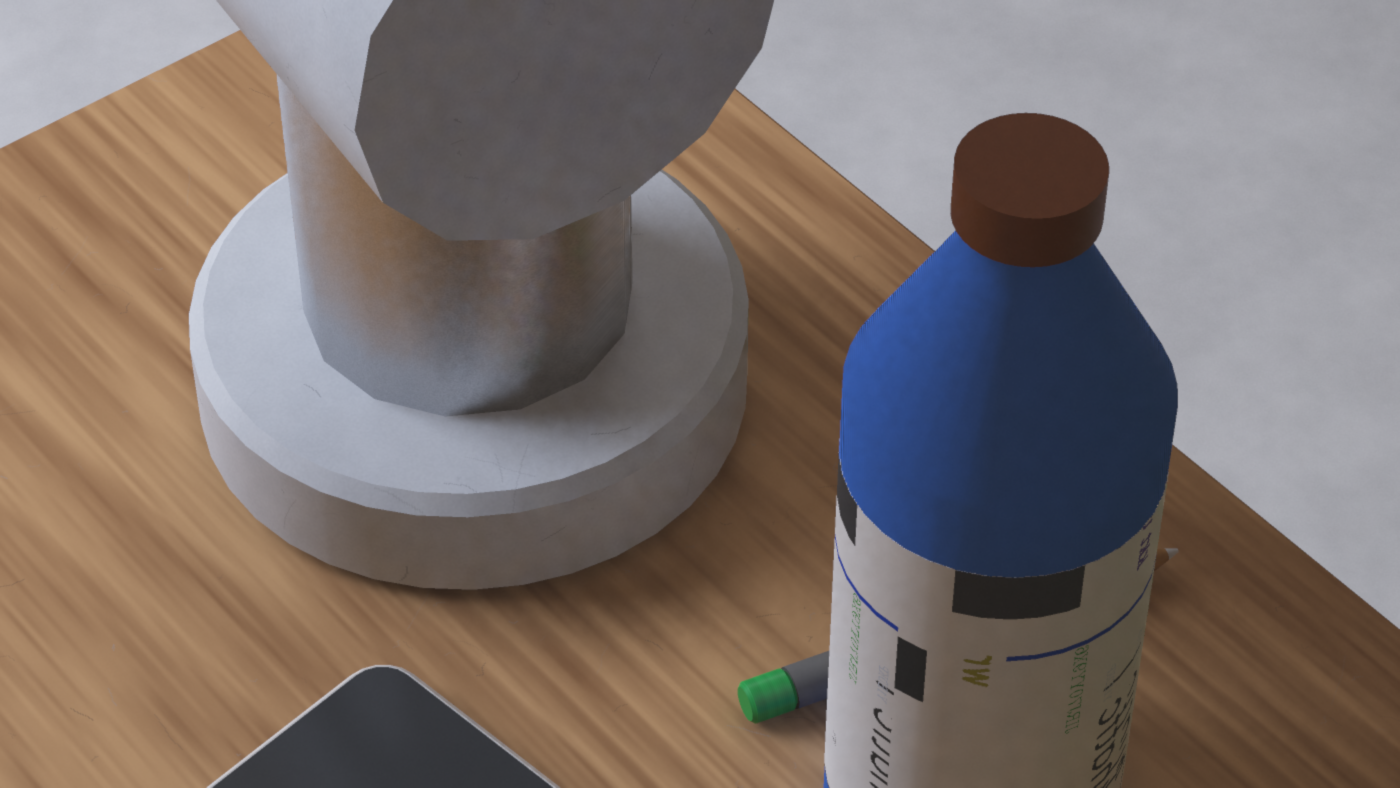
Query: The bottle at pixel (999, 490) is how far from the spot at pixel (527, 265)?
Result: Roughly 174 mm.
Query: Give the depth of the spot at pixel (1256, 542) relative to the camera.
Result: Roughly 876 mm.
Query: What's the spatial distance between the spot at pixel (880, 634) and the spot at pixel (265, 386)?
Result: Roughly 199 mm.
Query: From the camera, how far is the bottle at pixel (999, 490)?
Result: Roughly 692 mm.
